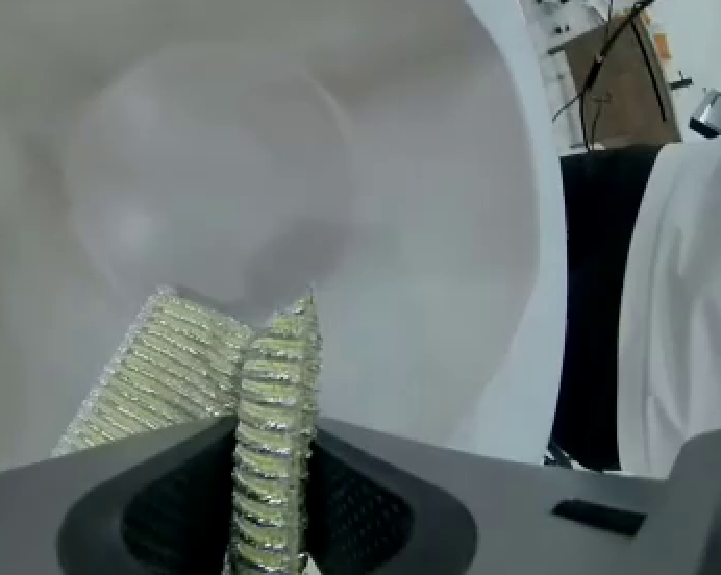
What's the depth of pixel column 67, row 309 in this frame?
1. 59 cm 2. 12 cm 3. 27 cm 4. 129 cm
2
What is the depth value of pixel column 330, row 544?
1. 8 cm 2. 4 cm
1
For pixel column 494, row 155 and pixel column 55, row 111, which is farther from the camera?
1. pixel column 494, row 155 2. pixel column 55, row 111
1
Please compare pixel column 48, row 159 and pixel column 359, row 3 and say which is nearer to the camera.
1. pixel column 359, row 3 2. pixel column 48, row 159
2
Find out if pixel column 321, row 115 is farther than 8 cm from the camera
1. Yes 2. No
1
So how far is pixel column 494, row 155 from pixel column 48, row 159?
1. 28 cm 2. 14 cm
1
